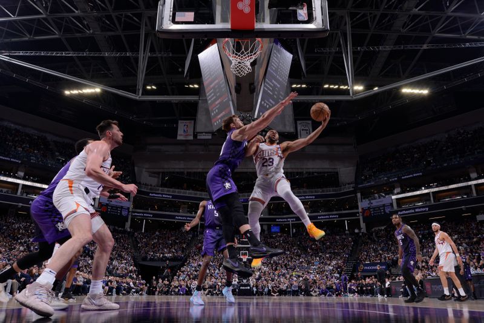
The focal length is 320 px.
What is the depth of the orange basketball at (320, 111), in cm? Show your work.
Edge pixels: (310, 111), (330, 111)
True size ≈ 32.3 cm
Size in the image = 330 − 310 = 20 px
Distance = focal length × true size / size in the image = 320 × 32.3 / 20 = 516.8 cm
